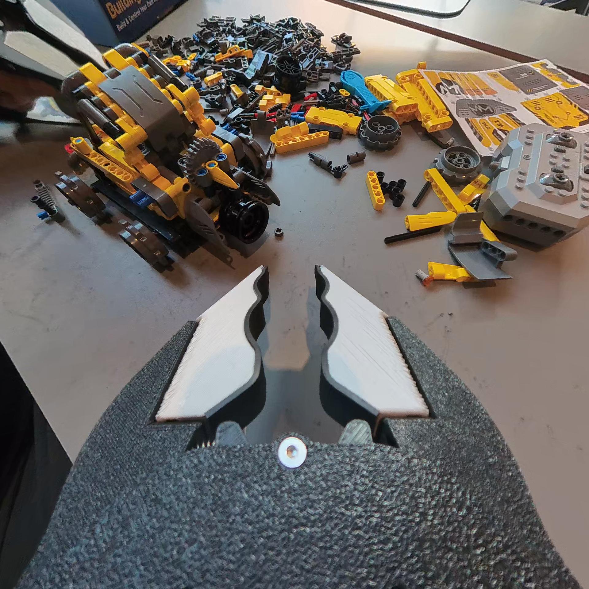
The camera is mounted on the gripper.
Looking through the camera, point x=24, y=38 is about 20.3 centimetres away.
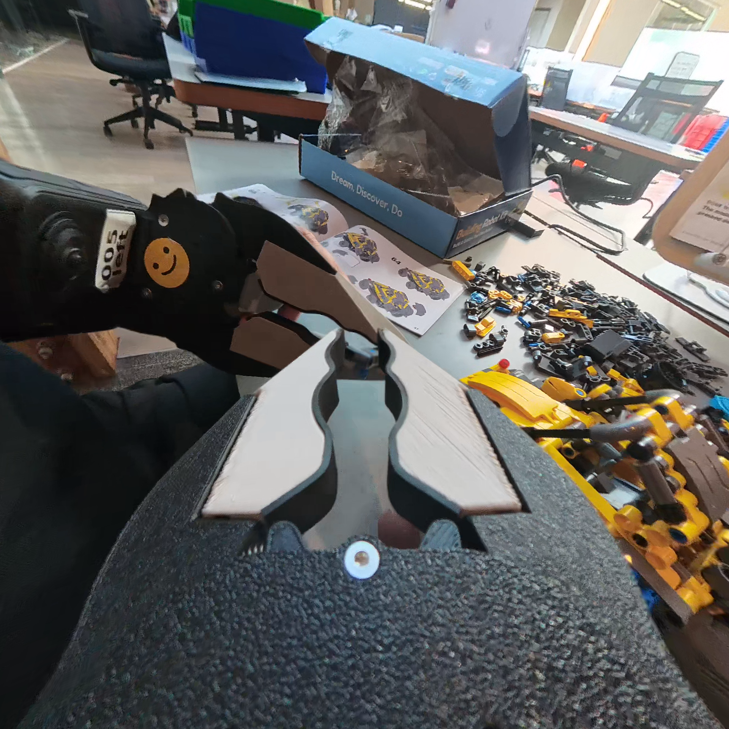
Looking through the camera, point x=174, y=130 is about 290.0 centimetres away.
